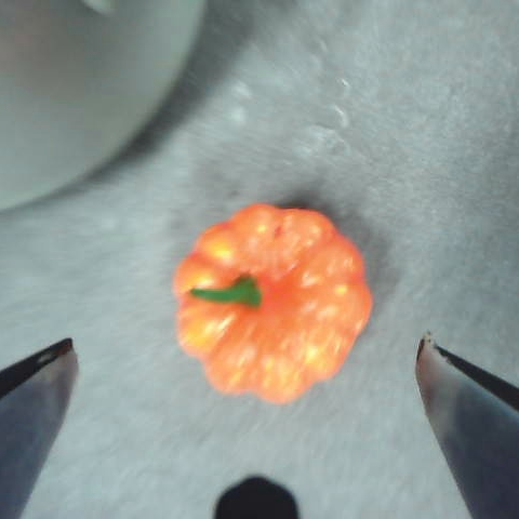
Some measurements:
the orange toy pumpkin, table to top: 67 mm
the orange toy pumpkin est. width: 78 mm
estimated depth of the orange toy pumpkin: 190 mm
